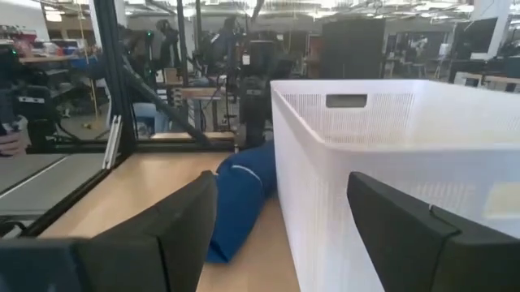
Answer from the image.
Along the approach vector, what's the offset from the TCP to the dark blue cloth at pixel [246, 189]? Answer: 0.278 m.
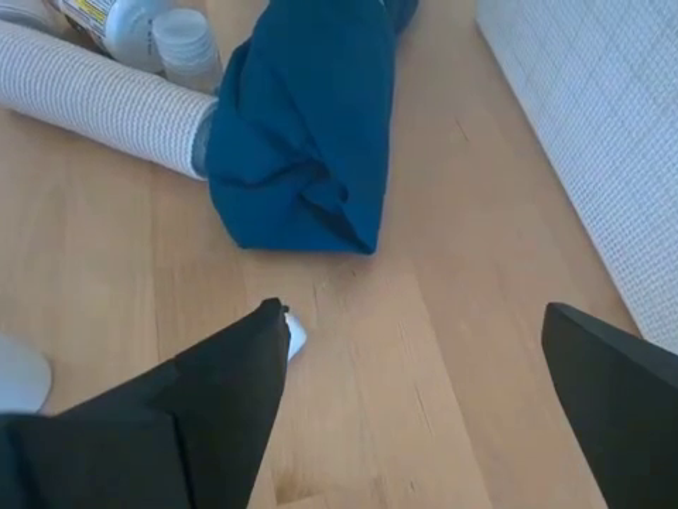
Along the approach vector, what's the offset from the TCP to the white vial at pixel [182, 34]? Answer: 0.189 m.
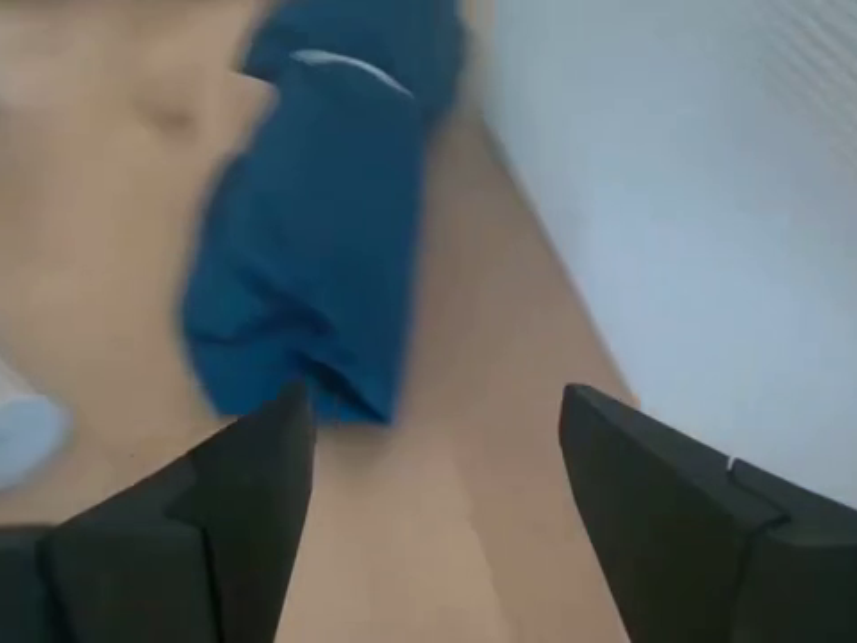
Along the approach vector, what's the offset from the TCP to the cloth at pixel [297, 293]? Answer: 0.103 m.
